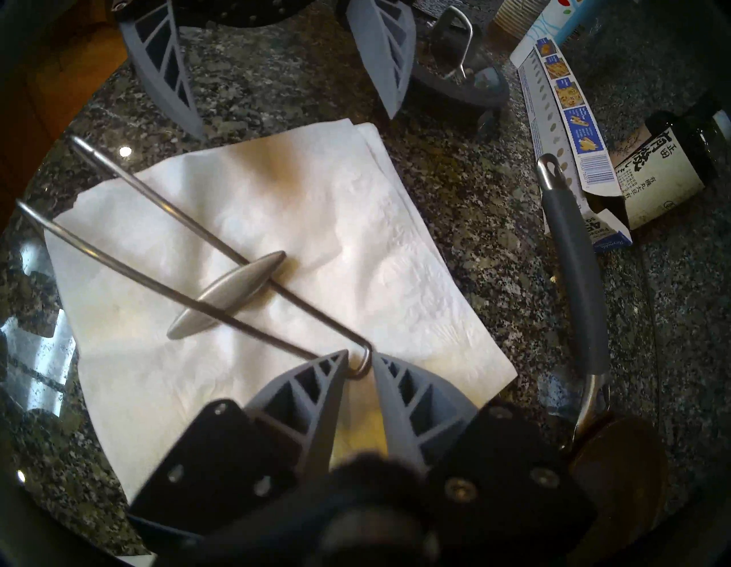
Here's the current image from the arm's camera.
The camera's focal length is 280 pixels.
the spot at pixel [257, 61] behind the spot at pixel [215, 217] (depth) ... 10.5 centimetres.
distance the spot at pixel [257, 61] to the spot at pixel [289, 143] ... 16.5 centimetres.
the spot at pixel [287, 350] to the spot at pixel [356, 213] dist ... 7.4 centimetres.
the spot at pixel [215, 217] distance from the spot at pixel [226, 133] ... 11.1 centimetres.
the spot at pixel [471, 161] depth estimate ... 25.2 centimetres.
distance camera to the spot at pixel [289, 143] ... 14.0 centimetres.
